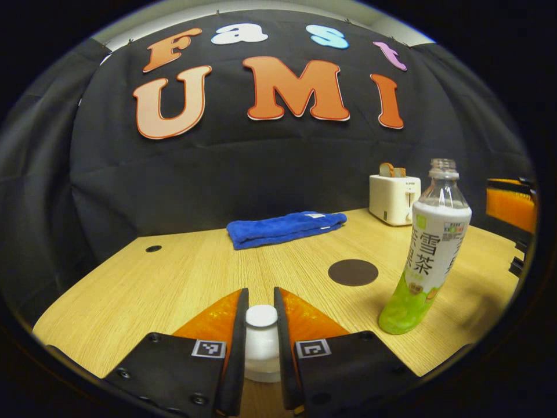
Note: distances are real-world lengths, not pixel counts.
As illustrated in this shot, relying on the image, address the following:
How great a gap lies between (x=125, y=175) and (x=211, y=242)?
1.384 ft

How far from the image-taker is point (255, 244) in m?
0.47

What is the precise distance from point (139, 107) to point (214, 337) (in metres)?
0.76

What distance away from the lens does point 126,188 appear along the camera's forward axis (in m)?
0.49

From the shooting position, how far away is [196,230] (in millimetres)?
608

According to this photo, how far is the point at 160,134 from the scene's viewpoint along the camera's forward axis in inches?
18.90

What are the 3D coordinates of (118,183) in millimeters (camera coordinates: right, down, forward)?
(-567, -108, 477)

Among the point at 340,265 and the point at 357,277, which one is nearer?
the point at 357,277

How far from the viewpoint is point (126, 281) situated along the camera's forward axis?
27.4 cm

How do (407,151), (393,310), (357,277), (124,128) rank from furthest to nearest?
(407,151) → (124,128) → (357,277) → (393,310)

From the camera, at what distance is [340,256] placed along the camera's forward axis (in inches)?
14.67

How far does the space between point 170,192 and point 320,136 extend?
54.0 centimetres

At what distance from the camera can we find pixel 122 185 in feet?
1.59

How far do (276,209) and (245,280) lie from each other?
35.0 centimetres

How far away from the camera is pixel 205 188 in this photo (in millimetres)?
563

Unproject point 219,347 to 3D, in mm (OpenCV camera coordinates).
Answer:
(-25, 73, 60)

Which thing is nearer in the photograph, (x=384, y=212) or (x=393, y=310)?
(x=393, y=310)

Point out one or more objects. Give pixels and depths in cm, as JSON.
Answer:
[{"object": "teacup lid", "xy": [261, 316], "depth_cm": 10.1}]
